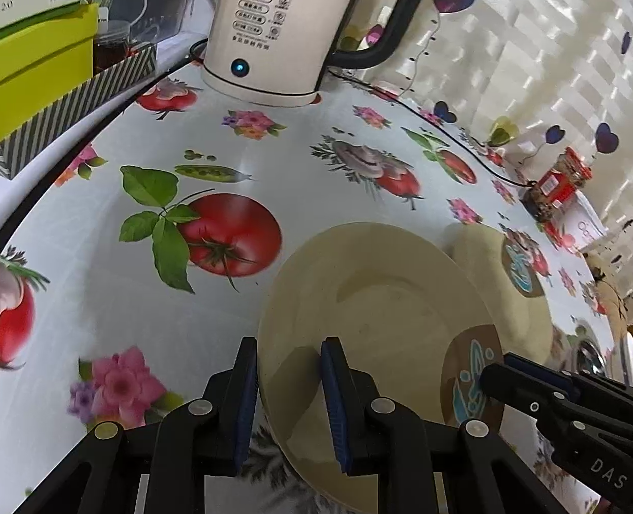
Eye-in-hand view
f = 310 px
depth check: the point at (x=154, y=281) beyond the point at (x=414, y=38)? Nope.
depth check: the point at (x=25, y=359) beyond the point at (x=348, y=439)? Yep.
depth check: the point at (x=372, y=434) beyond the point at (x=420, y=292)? Nope.
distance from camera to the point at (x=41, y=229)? Approx. 13.8 cm.
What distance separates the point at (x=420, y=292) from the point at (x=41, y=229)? Approx. 23.3 cm.
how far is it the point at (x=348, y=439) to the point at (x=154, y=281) Approx. 13.4 cm.
